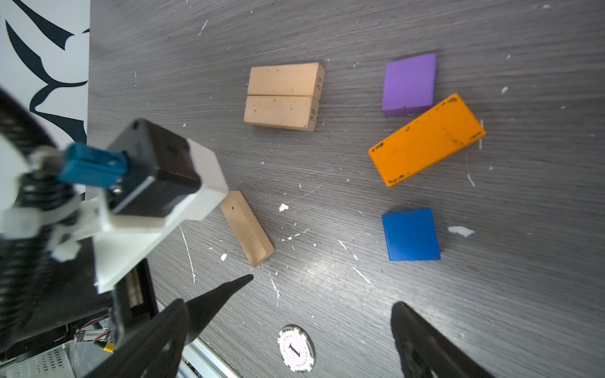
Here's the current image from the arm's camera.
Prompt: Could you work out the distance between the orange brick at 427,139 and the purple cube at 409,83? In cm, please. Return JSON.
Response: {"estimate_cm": 3.6}

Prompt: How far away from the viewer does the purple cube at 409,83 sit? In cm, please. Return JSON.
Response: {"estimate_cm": 13.7}

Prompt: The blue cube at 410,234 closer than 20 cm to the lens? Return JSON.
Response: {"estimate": true}

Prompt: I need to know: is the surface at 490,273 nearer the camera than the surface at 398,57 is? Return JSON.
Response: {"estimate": true}

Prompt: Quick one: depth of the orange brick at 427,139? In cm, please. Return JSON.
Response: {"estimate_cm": 13.3}

